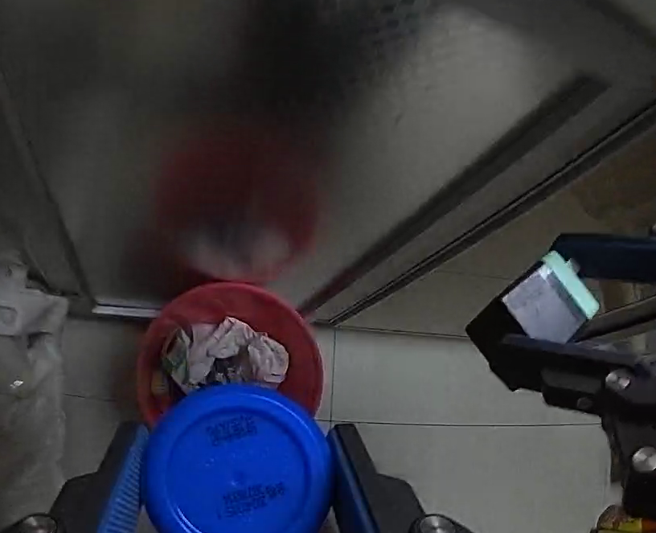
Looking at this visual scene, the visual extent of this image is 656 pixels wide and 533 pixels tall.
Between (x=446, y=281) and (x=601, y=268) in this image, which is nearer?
(x=601, y=268)

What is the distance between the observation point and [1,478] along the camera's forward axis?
46.0cm

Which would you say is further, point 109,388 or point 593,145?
point 109,388

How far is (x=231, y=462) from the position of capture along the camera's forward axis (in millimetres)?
100

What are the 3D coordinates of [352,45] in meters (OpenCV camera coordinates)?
(0.015, -0.101, 0.212)

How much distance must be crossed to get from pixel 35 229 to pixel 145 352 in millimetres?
220

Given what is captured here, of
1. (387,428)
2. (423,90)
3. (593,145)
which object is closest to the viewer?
(423,90)

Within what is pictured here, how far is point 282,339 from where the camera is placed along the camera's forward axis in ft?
2.03

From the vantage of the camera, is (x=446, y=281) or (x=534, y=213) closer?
(x=534, y=213)

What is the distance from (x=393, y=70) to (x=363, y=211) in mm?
177

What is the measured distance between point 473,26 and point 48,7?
0.602 ft

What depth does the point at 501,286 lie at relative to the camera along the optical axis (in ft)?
1.88

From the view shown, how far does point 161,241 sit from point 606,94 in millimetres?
389

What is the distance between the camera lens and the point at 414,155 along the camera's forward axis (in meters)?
0.31

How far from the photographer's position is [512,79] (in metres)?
0.23

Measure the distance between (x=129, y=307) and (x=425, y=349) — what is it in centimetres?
53.9

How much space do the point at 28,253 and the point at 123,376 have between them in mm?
321

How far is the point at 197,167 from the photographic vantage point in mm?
324

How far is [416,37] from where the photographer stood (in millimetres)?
206

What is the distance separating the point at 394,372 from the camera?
873 millimetres

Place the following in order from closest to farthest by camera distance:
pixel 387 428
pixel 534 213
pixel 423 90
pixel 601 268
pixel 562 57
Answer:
pixel 601 268 → pixel 562 57 → pixel 423 90 → pixel 534 213 → pixel 387 428

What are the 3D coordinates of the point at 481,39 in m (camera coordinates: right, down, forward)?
(0.074, -0.104, 0.203)

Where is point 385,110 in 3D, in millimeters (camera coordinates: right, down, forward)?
(34, -86, 264)
